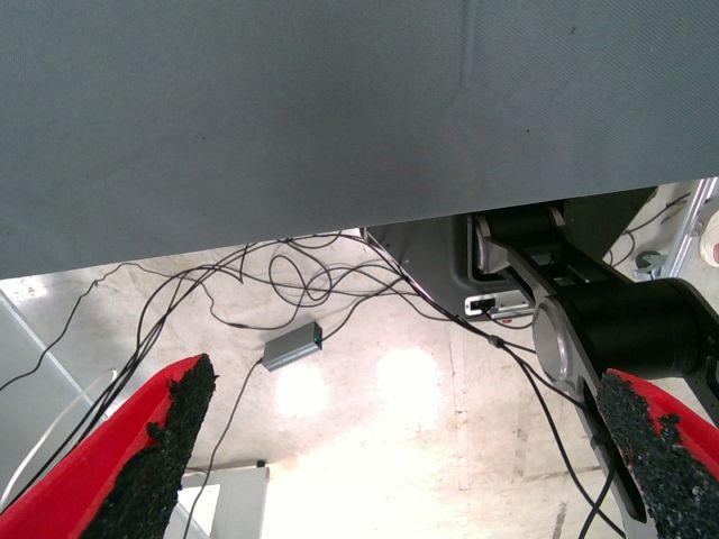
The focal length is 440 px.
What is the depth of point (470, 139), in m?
0.21
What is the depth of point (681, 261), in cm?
123.9
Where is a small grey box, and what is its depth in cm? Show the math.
Location: (303, 341)
Edge pixels: (261, 359), (321, 333)
Size in pixels = sqrt((321 - 261)^2 + (359 - 333)^2) = 65 px
Actual size: about 21.5 cm
Distance from the camera = focal length * actual size / size in pixels = 440 * 21.5 / 65 = 145.5 cm
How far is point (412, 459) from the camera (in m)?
1.97
